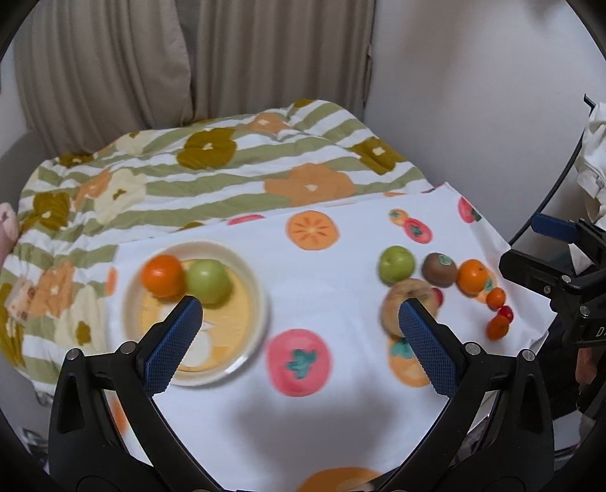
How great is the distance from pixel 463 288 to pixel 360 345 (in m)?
0.194

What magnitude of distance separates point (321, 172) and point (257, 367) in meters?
0.656

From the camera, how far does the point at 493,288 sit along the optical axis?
0.934 feet

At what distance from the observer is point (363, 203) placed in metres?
0.429

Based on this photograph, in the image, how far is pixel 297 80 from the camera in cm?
112.8

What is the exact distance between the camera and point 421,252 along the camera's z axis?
0.356 meters

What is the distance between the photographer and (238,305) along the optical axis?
27.4cm

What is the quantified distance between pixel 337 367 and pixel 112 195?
0.909 metres

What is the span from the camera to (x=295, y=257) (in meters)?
0.336

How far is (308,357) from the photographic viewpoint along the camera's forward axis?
242 mm

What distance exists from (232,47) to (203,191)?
805mm

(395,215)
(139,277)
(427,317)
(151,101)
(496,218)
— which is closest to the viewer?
(427,317)

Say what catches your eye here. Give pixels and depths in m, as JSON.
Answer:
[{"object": "white cloth", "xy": [341, 273], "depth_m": 0.322}, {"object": "green apple", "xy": [208, 281], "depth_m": 0.249}, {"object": "cream bowl", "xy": [261, 314], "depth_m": 0.241}]

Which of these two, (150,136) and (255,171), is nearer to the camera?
(255,171)

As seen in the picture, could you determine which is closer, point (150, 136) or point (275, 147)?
point (275, 147)

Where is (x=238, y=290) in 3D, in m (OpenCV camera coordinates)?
(-0.082, 0.076, 0.287)

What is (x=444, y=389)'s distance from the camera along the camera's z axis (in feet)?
0.190

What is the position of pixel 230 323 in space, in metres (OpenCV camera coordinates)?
(-0.086, 0.110, 0.258)
